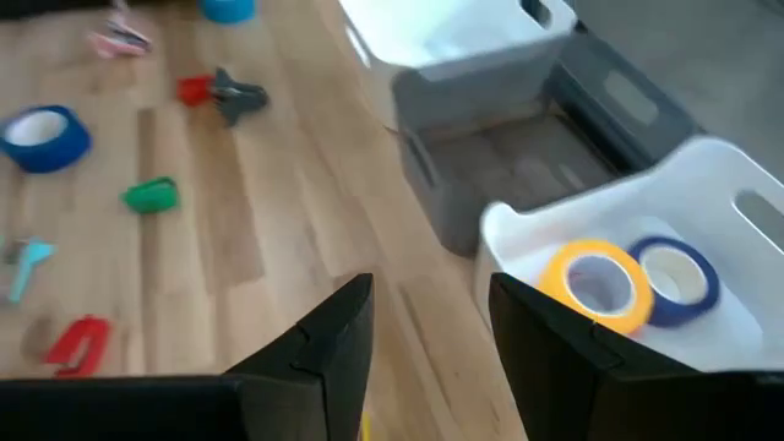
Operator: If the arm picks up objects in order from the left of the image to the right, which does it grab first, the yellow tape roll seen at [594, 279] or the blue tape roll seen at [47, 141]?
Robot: The blue tape roll
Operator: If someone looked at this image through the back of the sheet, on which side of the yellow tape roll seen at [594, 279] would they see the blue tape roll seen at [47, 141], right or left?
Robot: Right
